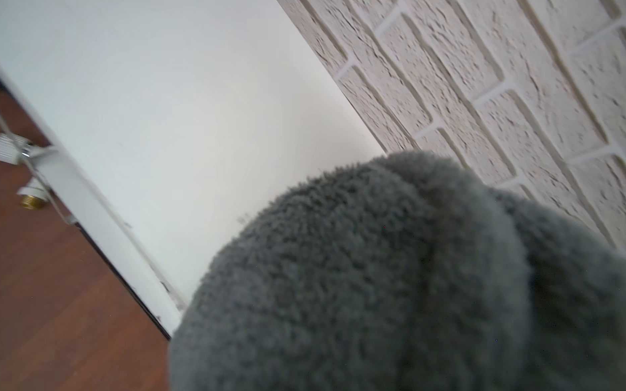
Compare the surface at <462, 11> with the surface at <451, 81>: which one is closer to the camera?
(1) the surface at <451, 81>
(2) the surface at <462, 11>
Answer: (2) the surface at <462, 11>
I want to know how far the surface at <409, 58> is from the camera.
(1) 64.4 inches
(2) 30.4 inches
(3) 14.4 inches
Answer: (3) 14.4 inches
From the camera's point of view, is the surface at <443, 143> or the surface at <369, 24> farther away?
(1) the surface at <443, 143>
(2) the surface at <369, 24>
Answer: (1) the surface at <443, 143>
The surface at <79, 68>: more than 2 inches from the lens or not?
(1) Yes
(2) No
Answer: (1) Yes
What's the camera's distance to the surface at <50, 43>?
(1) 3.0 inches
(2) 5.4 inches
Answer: (1) 3.0 inches
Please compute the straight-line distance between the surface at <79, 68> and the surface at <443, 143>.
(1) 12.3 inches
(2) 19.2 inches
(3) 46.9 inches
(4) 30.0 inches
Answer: (2) 19.2 inches
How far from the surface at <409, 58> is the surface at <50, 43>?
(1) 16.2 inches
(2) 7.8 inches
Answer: (1) 16.2 inches
